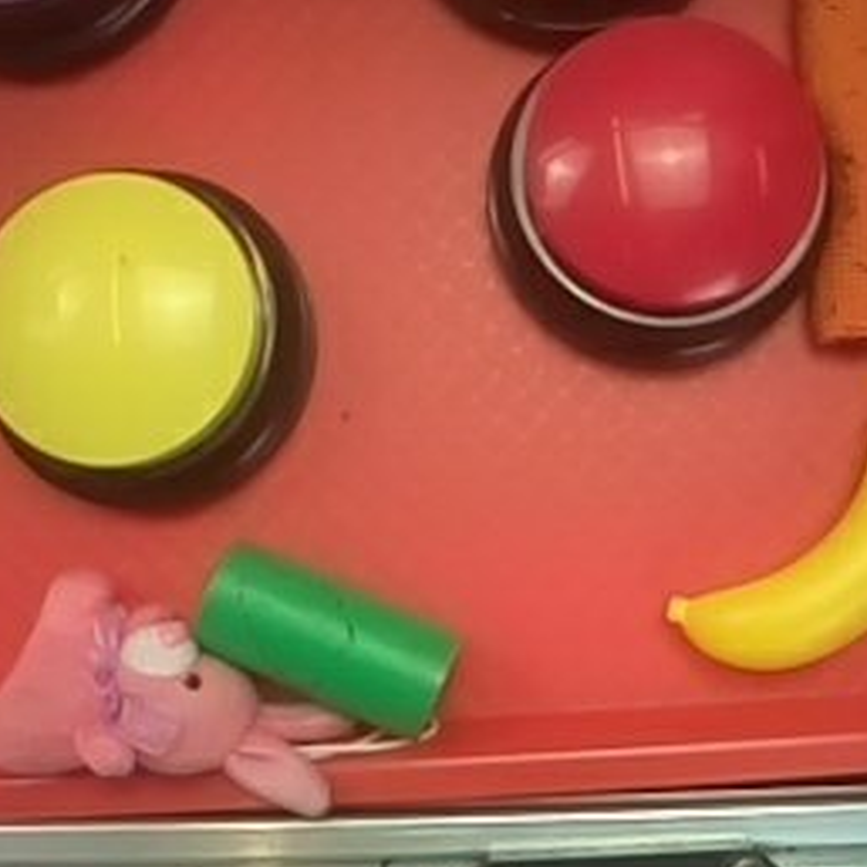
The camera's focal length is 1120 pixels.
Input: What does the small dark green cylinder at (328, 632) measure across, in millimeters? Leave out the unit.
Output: 29
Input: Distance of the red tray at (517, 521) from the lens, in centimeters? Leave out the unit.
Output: 28.3
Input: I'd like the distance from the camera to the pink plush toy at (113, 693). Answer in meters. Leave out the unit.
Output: 0.258
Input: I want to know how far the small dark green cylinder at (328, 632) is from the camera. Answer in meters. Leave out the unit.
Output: 0.255
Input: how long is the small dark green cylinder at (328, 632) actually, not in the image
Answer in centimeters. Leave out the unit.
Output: 6.0
